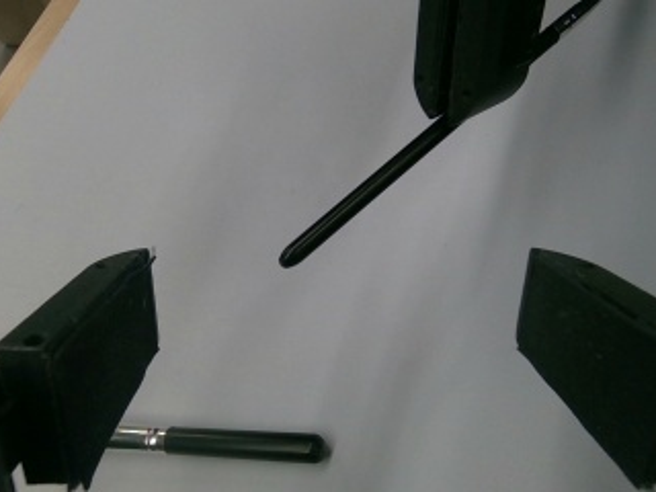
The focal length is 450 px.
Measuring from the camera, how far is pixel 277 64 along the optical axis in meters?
0.291

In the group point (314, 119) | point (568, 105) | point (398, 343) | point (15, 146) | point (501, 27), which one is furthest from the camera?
point (15, 146)

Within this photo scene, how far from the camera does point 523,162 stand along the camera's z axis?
8.44 inches

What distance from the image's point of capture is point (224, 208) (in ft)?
0.837

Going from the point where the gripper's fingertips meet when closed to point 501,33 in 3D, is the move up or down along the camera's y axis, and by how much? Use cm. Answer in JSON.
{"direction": "up", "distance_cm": 6.1}

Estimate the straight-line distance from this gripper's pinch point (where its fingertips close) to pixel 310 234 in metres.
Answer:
0.015

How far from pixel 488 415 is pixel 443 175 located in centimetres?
11.1

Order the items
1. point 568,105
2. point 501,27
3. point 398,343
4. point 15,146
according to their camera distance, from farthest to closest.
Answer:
point 15,146 → point 568,105 → point 398,343 → point 501,27

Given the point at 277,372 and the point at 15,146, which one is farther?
the point at 15,146

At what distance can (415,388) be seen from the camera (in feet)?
0.614

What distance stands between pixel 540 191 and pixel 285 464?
0.537ft

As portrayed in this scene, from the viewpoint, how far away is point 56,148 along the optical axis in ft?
1.068

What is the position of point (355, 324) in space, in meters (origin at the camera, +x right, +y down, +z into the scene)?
(0.012, 0.036, 0.205)

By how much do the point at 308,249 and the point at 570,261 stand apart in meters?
0.062

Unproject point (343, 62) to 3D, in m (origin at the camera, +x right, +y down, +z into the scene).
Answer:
(0.009, -0.113, 0.274)

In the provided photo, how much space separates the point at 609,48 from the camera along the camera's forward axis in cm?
22.6

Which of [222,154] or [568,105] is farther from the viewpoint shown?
[222,154]

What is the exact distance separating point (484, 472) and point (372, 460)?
42mm

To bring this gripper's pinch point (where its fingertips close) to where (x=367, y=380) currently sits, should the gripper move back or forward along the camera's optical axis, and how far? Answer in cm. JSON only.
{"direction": "forward", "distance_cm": 8.0}

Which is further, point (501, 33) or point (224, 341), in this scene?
point (224, 341)

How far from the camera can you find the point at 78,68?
0.362 meters

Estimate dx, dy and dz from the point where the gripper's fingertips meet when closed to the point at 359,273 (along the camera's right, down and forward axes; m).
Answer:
(0.015, 0.006, 0.101)

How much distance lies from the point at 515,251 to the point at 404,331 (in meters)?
0.059

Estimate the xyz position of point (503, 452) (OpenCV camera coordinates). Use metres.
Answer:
(0.065, 0.076, 0.170)

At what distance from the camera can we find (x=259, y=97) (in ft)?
0.930

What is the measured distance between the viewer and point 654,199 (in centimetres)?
19.2

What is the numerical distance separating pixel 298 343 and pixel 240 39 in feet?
0.734
